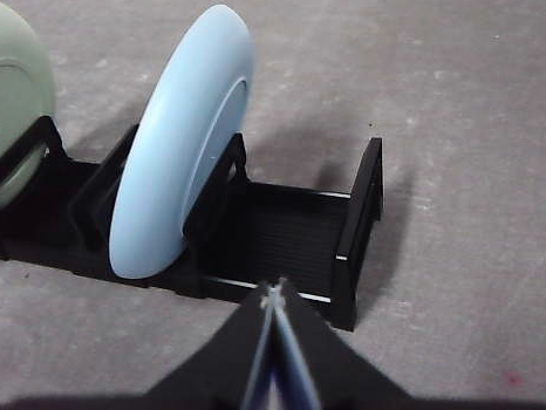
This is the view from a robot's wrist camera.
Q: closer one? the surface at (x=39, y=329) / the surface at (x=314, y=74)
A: The surface at (x=39, y=329)
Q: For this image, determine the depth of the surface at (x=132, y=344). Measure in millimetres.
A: 385 millimeters
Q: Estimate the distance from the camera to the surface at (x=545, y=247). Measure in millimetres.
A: 391 millimeters
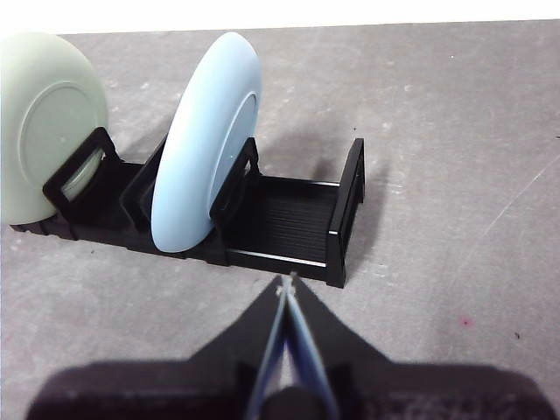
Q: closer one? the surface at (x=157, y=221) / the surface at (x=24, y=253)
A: The surface at (x=157, y=221)
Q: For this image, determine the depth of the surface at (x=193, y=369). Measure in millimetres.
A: 56 millimeters
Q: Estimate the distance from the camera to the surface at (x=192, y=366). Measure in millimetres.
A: 57 millimeters
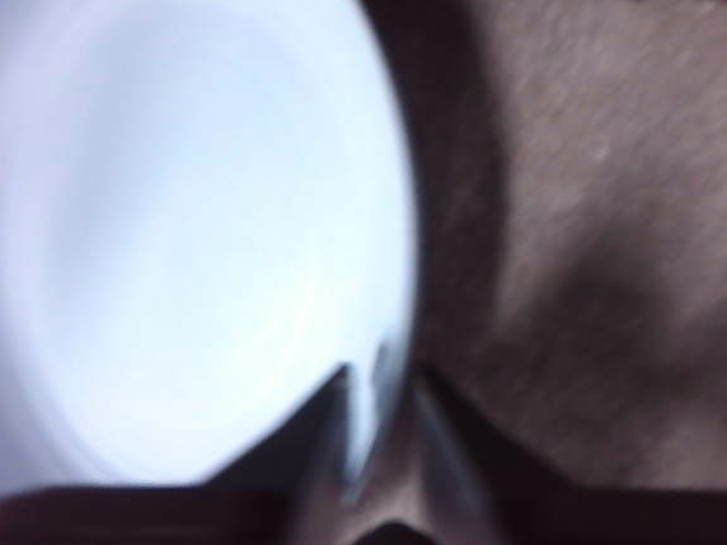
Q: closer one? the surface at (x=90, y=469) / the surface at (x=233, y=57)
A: The surface at (x=233, y=57)
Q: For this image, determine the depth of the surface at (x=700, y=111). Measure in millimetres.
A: 102 millimeters
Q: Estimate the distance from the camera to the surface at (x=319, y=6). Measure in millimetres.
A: 140 millimeters
